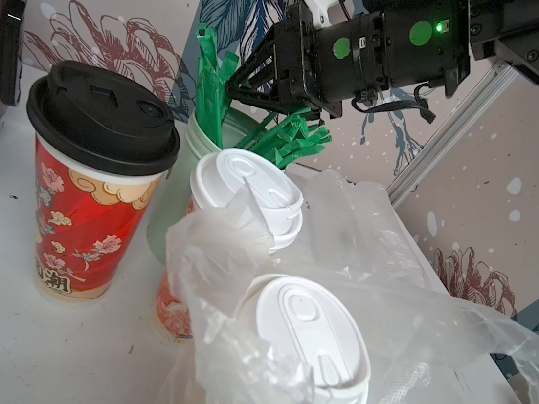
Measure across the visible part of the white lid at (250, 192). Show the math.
True size ~ 8.4 cm
Opposite edges: (197, 163), (301, 221)
Size in pixels = sqrt((301 - 197)**2 + (221 - 163)**2) = 119 px
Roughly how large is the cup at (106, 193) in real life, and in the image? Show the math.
True size ~ 15.9 cm
Opposite edges: (100, 68), (111, 280)
Size in pixels = sqrt((111 - 100)**2 + (280 - 68)**2) = 212 px
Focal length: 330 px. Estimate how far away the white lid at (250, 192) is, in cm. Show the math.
Distance from the camera = focal length * true size / size in pixels = 330 * 8.4 / 119 = 23.3 cm
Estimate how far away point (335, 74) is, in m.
0.268
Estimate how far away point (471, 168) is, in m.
0.802
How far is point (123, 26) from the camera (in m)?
0.518
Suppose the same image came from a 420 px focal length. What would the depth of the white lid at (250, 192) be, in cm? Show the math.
Distance from the camera = focal length * true size / size in pixels = 420 * 8.4 / 119 = 29.6 cm
